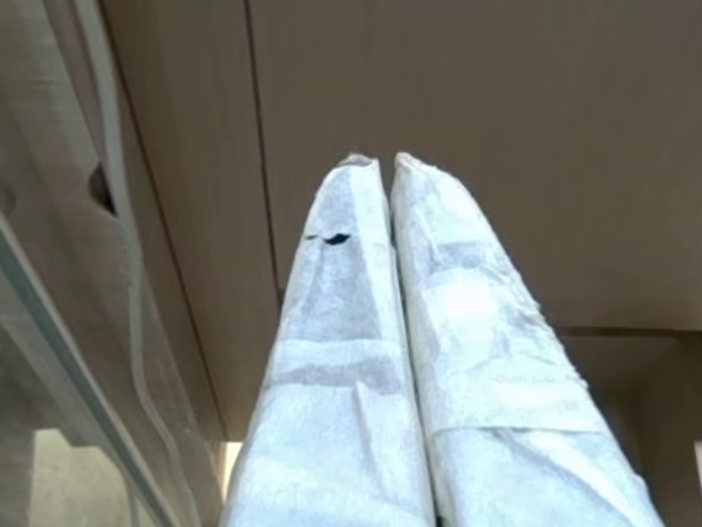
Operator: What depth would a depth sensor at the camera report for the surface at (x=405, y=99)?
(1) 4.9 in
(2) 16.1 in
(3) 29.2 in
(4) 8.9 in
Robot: 2
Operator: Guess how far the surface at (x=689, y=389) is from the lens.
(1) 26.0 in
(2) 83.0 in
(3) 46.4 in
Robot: 1
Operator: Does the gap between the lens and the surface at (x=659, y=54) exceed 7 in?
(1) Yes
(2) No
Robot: 1
